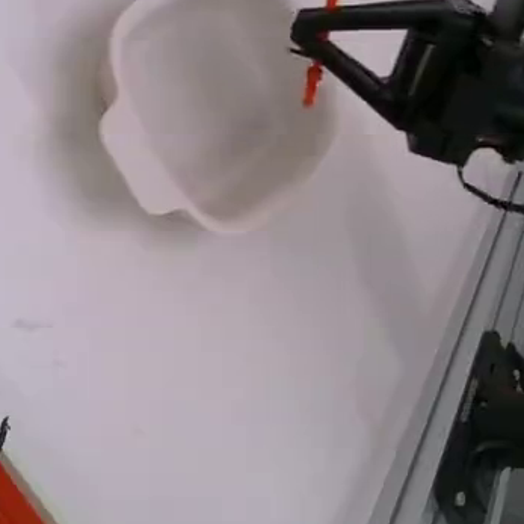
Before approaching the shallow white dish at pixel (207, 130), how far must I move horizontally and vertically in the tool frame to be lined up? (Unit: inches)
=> left 2.0 in, then down 2.5 in
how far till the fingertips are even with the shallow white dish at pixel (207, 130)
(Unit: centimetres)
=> approx. 29.6 cm
